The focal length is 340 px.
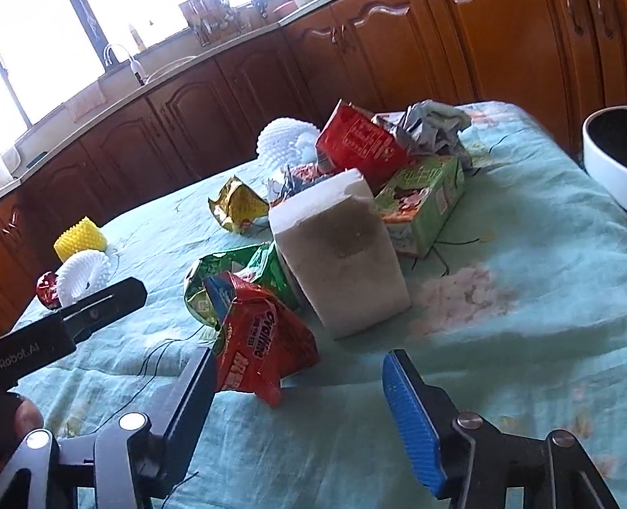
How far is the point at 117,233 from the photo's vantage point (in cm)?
57.7

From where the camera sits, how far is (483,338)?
147mm

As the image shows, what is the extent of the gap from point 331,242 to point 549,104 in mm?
798

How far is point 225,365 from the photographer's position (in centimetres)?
13.7

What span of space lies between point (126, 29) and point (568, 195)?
7.421 feet

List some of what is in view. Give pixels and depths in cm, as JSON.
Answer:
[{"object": "red snack bag", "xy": [260, 338], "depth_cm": 14.8}, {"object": "green carton", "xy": [423, 204], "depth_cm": 20.9}]

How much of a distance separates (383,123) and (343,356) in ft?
0.594

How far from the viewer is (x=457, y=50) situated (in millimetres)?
747

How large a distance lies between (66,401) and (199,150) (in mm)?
1419

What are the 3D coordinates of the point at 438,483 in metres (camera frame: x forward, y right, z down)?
(0.062, 0.030, 0.052)

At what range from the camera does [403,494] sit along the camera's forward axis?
0.349ft

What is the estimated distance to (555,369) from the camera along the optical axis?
0.118 m

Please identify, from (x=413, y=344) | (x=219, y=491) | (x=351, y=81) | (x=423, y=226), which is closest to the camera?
(x=219, y=491)

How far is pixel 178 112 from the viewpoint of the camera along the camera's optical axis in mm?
1370

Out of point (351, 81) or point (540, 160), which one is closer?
point (540, 160)

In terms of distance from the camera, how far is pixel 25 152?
1452 millimetres

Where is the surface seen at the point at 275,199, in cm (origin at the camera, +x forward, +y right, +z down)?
(25.9, -2.9, -4.2)

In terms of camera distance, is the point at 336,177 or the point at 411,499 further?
the point at 336,177
